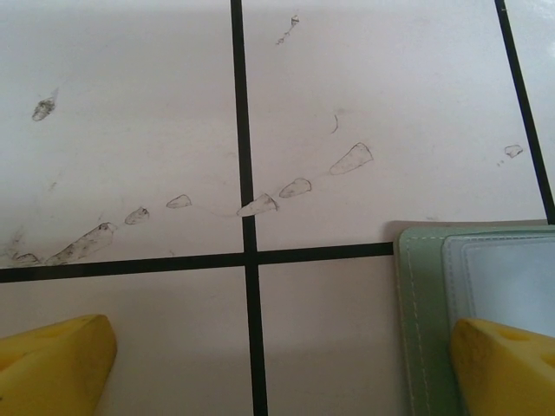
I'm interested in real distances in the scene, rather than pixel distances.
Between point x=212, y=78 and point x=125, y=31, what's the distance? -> about 0.034 m
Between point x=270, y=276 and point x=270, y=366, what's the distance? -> about 0.025 m
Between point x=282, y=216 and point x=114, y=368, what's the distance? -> about 0.063 m
